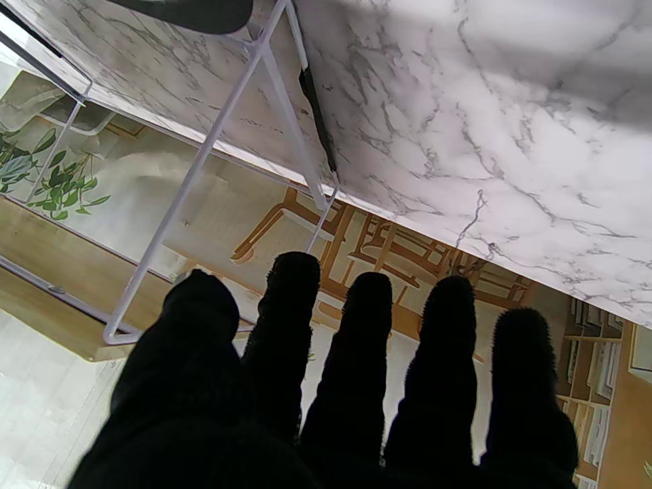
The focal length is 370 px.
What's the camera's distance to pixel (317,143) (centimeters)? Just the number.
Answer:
33.2
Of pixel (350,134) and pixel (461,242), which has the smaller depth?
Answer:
pixel (350,134)
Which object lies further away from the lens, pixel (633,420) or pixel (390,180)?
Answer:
pixel (633,420)
